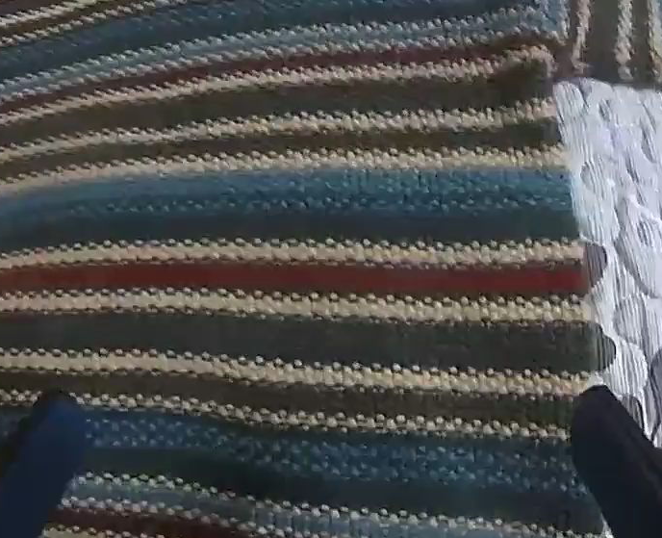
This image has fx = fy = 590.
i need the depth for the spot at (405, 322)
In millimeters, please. It's about 217 millimeters away.
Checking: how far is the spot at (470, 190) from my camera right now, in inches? 9 inches or so.
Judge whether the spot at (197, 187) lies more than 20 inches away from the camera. no
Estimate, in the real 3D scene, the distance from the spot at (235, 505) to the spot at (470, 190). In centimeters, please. Estimated: 15 centimeters.
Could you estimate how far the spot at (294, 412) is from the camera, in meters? 0.21 meters, roughly.
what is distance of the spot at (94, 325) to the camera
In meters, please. It's about 0.23 meters away.
